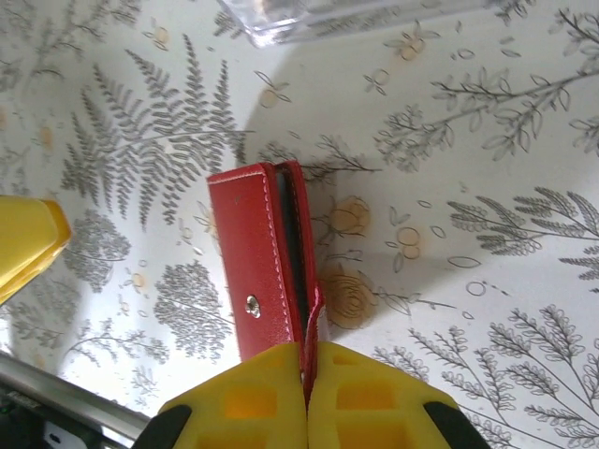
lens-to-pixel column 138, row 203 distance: 219mm
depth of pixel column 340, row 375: 73mm
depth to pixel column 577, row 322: 127mm
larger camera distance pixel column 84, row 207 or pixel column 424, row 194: pixel column 84, row 207
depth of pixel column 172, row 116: 195mm
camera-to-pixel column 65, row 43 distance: 224mm
